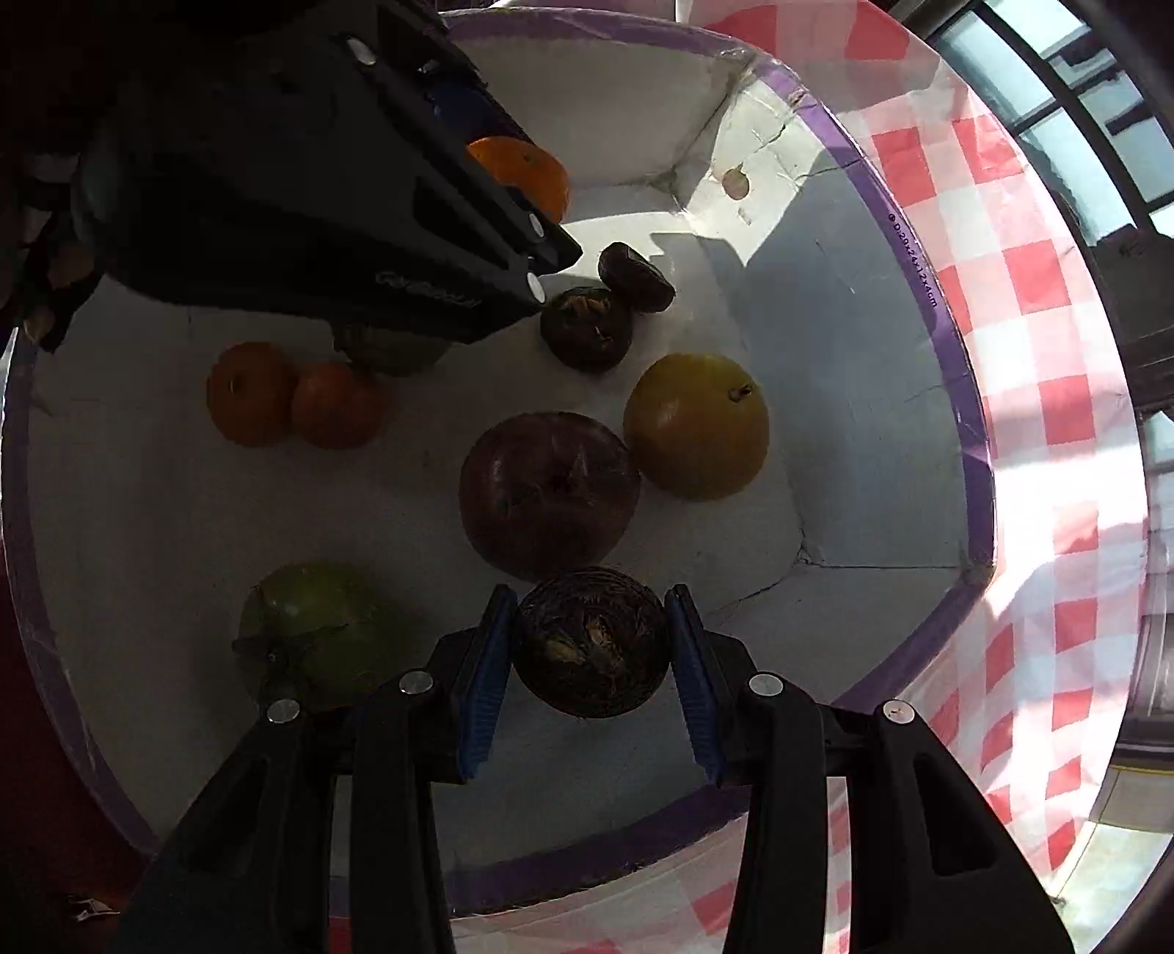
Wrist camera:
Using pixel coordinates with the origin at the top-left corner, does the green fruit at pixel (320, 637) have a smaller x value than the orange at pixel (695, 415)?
Yes.
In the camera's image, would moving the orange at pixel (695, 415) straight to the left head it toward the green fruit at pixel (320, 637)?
Yes.
